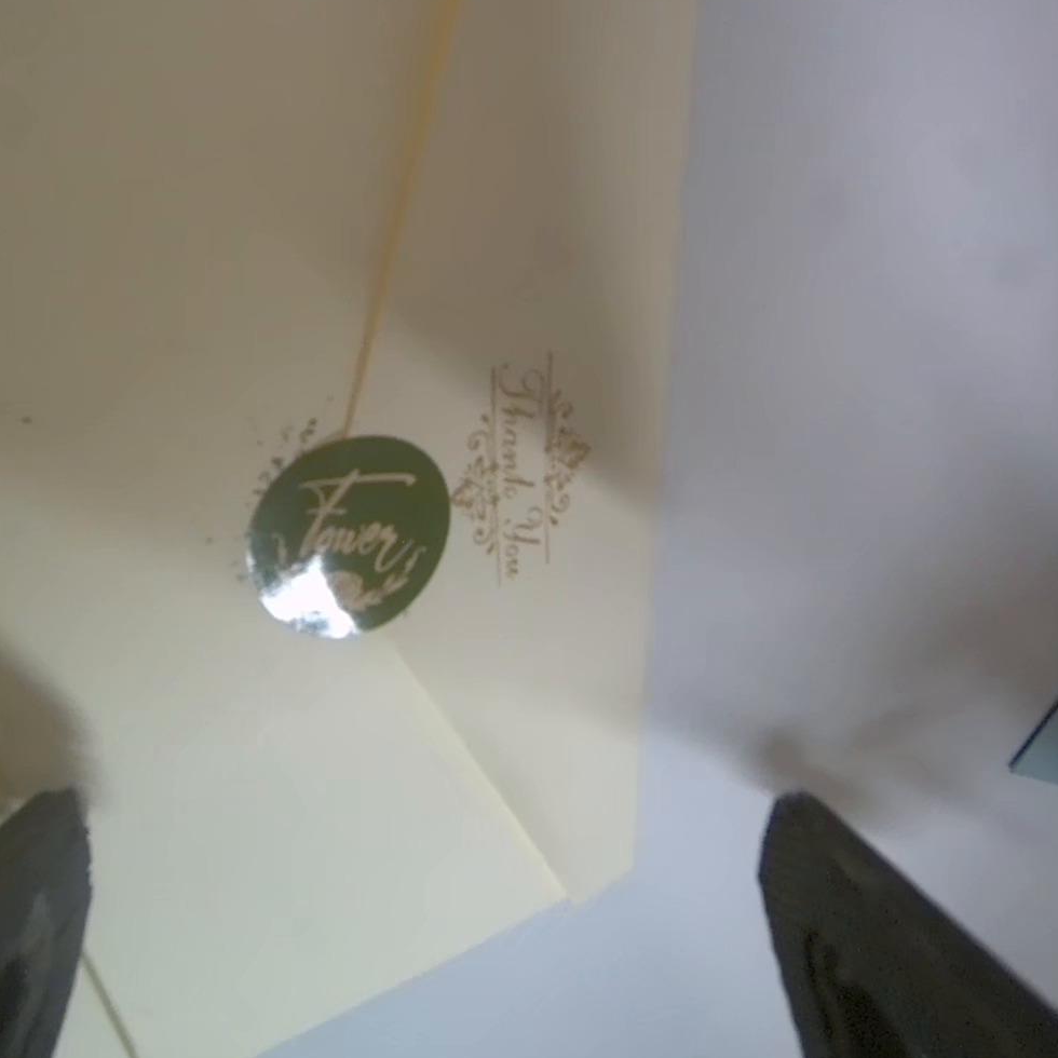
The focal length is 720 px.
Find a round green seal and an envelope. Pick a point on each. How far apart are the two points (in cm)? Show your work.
Round green seal: at (354, 513), depth ≈ 10.6 cm
Envelope: at (30, 71), depth ≈ 7.0 cm
Gap across the image ≈ 5.2 cm
Depth gap = 10.6 − 7.0 = 3.6 cm
Distance = √(gap across the image² + depth gap²) = √(5.2² + 3.6²) = 6.3 cm
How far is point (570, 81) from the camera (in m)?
0.091
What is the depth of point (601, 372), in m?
0.113
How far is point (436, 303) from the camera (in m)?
0.098
